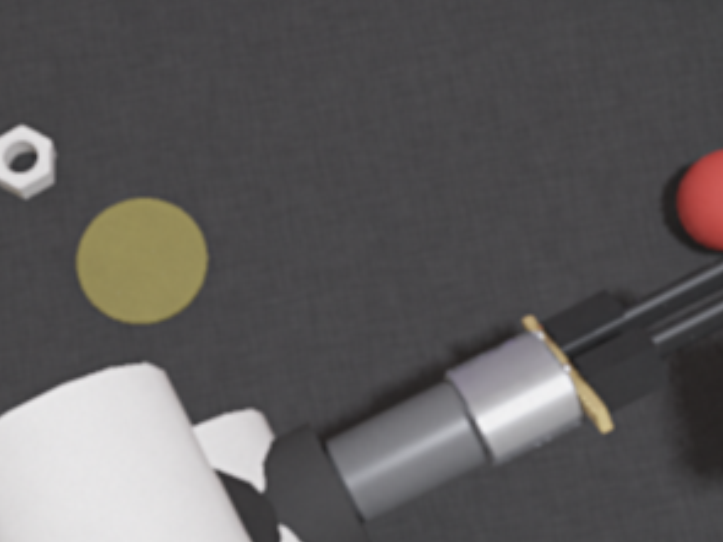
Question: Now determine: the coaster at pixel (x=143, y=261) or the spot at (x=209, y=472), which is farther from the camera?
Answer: coaster at pixel (x=143, y=261)

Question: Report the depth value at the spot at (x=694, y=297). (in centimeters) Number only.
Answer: 82.7

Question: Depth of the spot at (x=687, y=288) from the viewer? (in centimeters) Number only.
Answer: 82.2

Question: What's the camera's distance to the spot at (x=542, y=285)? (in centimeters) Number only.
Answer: 99.6

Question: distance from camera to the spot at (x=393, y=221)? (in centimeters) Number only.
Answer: 100.6

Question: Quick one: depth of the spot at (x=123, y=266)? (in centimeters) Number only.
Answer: 98.6

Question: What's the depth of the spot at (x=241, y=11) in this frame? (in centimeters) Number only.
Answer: 104.9

